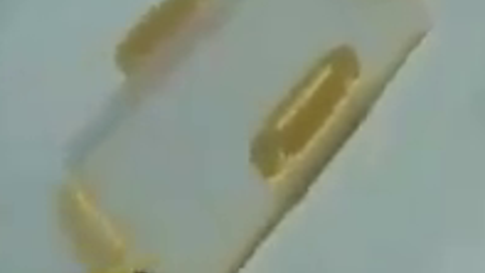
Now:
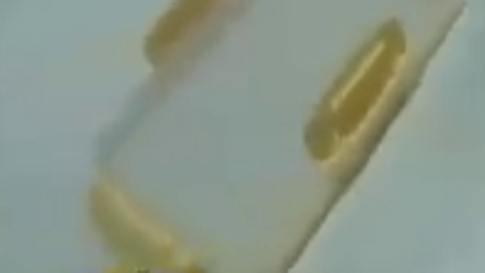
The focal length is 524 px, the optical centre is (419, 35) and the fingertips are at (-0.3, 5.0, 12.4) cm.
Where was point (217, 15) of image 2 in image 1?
[189, 31]
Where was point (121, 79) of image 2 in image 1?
[96, 86]
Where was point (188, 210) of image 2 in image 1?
[147, 215]
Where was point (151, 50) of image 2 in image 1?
[123, 60]
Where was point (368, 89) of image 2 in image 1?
[315, 111]
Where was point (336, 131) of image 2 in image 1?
[281, 150]
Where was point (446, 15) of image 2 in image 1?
[408, 39]
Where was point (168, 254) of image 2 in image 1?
[120, 256]
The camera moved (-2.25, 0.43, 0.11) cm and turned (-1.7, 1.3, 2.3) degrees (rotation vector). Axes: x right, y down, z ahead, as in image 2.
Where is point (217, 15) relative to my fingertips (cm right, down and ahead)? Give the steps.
In image 1: (189, 31)
Lens distortion: too large to triangulate
Depth ≈ 24.2 cm
Right of the camera ≈ -9.8 cm
Down from the camera ≈ -1.0 cm
Offset = (right, down, depth) - fingertips = (-9.8, -1.0, 24.2) - (-0.3, 5.0, 12.4) = (-9.5, -6.0, 11.8) cm
If I closed now, would that point be between the fingertips? no
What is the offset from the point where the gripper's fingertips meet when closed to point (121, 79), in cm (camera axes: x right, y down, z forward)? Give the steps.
In image 1: (96, 86)
Lens distortion: too large to triangulate
Depth ≈ 23.4 cm
Right of the camera ≈ -15.1 cm
Down from the camera ≈ 2.2 cm
Offset = (right, down, depth) - fingertips = (-15.1, 2.2, 23.4) - (-0.3, 5.0, 12.4) = (-14.8, -2.8, 11.0) cm
If I closed now, would that point be between the fingertips? no
